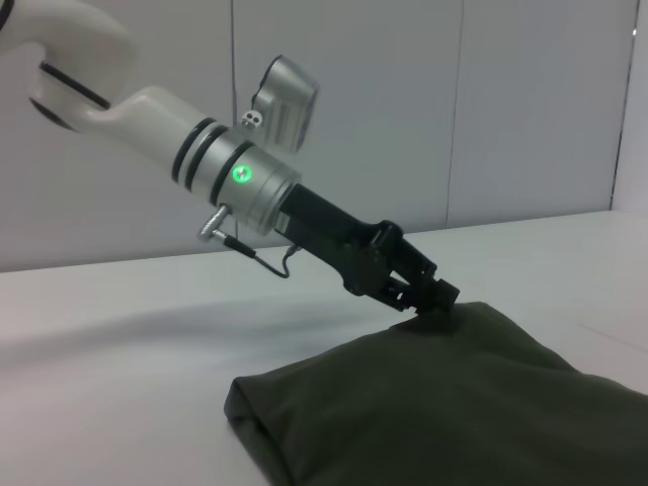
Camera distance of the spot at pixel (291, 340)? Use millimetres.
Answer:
The spot at pixel (291, 340) sits about 571 mm away.
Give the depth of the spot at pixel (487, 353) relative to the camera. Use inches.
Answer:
The depth is 20.3 in.
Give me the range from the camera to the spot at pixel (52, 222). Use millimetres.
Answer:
It's roughly 786 mm from the lens.
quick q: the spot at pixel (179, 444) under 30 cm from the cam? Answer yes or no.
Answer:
no
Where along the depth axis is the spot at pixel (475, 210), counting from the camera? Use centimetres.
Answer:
Around 112.3 cm.
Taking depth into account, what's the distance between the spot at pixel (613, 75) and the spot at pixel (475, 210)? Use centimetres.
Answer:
roughly 38.3 cm
